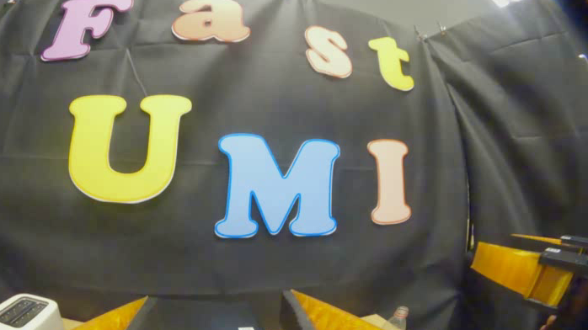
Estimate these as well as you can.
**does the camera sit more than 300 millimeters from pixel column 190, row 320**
Yep.

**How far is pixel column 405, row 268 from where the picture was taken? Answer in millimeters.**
It's about 917 millimeters away.

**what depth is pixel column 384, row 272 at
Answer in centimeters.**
87.8 centimeters.

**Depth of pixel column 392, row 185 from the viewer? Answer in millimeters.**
It's roughly 905 millimeters from the lens.

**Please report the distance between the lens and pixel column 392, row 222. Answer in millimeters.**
Approximately 899 millimeters.

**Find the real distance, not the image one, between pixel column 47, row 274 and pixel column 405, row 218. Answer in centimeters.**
About 120.2 centimeters, straight-line.

